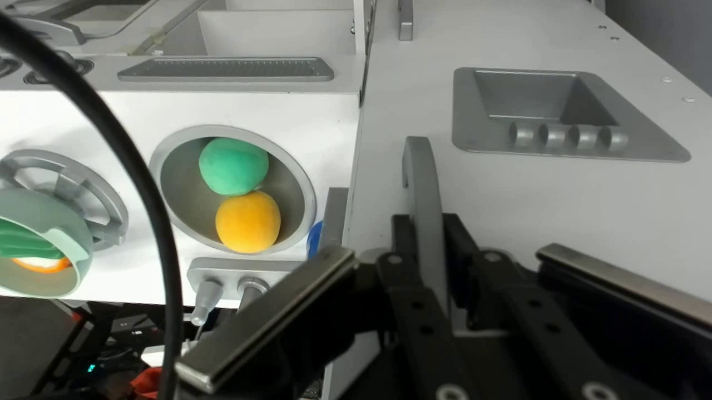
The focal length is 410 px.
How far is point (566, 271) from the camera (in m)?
0.12
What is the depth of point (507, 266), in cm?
12.6
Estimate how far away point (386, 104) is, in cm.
30.9
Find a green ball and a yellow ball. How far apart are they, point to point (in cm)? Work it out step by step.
Green ball: at (233, 163), depth: about 38.5 cm
Yellow ball: at (248, 218), depth: about 40.5 cm
Offset across the image: about 5.4 cm
Depth offset = 40.5 - 38.5 = 2.0 cm
Total distance = sqrt(offset across the image^2 + depth offset^2) = sqrt(5.4^2 + 2.0^2) = 5.8 cm
